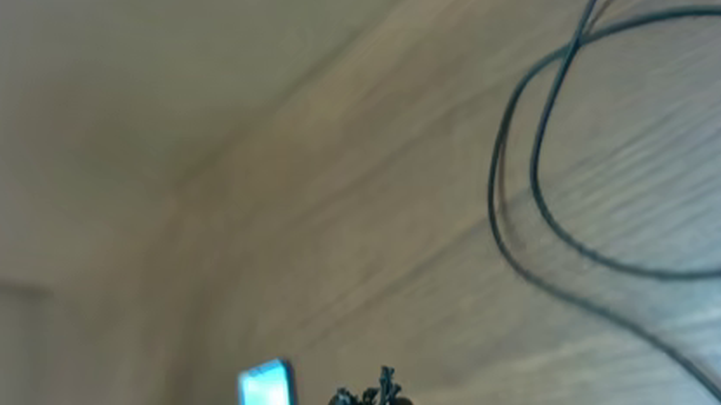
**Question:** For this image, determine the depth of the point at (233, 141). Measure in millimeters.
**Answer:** 739

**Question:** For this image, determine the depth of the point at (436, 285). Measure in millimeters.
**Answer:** 455

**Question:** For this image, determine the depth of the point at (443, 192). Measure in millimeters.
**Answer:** 475

